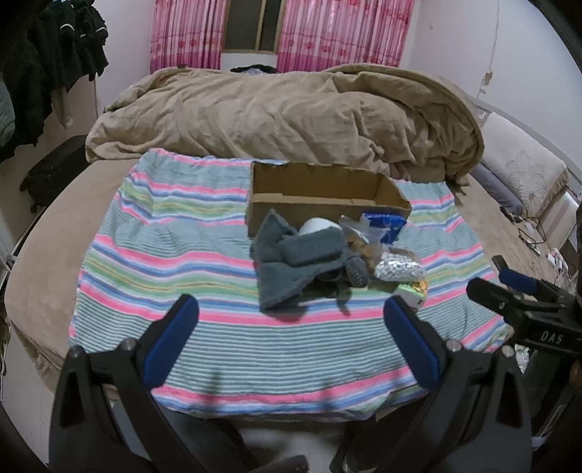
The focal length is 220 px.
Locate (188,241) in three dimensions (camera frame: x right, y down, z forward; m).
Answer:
(-0.139, 0.009, 0.287)

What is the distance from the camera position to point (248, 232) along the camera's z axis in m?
0.32

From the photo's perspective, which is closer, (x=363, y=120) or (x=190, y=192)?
(x=190, y=192)

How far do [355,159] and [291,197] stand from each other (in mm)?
201

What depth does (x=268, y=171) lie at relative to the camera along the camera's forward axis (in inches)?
15.02

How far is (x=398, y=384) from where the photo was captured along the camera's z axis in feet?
0.67

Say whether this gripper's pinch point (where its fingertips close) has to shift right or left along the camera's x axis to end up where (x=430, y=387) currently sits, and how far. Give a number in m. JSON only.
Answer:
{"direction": "right", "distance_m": 0.054}

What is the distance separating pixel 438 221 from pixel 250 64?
2735 mm

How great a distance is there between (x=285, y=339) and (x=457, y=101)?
65.2cm

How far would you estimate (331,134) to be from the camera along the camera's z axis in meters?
0.47

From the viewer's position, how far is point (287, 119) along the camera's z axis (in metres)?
0.48

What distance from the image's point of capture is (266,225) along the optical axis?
0.24 meters

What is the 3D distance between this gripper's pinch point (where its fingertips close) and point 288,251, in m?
0.10

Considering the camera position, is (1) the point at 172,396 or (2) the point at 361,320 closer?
(1) the point at 172,396

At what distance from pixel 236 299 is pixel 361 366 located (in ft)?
0.53

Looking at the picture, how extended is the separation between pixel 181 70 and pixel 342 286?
896 mm

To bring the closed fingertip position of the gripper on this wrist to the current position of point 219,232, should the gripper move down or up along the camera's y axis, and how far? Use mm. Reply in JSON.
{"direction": "up", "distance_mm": 39}

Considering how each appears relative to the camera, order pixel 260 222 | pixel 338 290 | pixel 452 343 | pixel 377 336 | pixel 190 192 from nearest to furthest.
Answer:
pixel 452 343 < pixel 377 336 < pixel 338 290 < pixel 260 222 < pixel 190 192

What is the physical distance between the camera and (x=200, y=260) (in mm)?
268

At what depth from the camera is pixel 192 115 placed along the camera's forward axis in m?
0.47

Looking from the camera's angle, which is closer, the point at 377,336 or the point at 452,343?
the point at 452,343

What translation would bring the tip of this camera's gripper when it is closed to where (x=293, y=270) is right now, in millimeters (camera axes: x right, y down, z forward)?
(4, 1, 100)

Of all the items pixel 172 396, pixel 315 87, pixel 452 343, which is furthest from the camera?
pixel 315 87

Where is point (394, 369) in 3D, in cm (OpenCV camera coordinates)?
(12.8, 16.3, 21.5)

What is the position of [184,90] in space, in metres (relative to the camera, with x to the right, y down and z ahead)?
(-0.308, -0.429, 0.503)

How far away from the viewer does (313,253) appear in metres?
0.23

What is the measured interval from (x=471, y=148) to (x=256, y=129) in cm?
65.6
